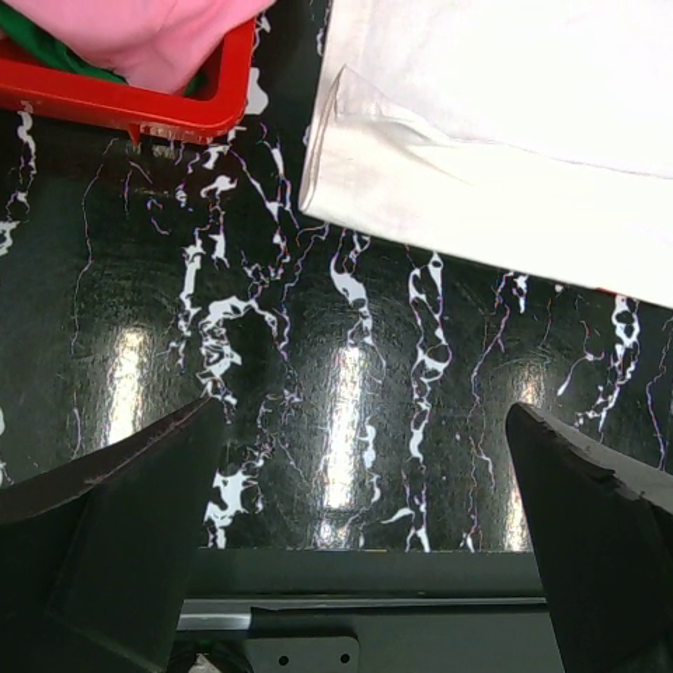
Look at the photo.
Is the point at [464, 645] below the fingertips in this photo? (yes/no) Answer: Yes
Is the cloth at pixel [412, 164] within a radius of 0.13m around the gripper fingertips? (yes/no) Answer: No
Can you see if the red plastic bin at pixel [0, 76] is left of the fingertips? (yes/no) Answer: Yes
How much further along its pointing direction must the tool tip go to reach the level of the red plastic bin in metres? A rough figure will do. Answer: 0.16
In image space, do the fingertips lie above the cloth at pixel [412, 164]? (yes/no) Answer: No
